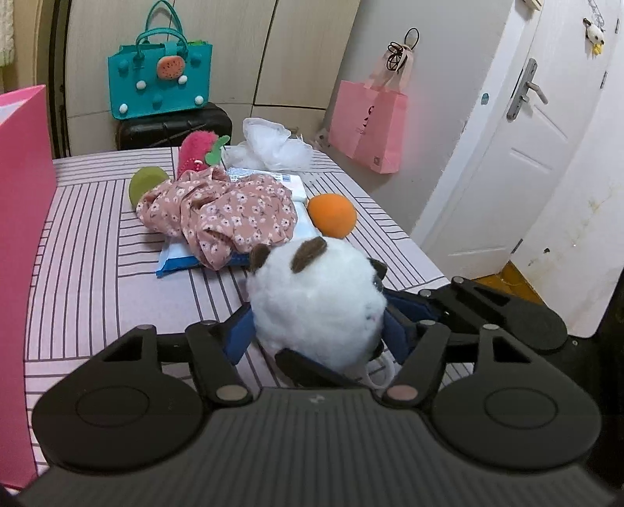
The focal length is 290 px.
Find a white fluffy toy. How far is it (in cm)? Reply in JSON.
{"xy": [317, 302], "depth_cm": 12.9}
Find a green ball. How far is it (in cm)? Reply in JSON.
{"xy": [146, 178], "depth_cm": 20.8}
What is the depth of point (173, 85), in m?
0.653
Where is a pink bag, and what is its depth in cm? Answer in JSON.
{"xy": [367, 127], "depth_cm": 89.2}
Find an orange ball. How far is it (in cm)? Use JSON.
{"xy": [332, 213], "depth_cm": 24.7}
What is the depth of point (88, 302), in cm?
14.5
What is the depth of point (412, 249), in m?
0.294
